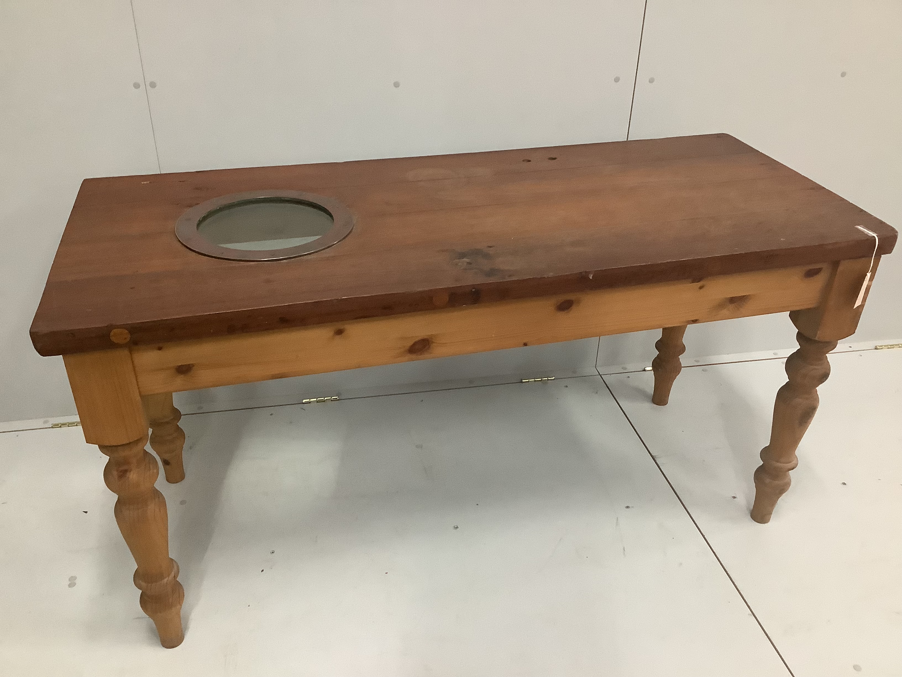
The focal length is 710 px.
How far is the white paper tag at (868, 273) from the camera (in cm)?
121.8
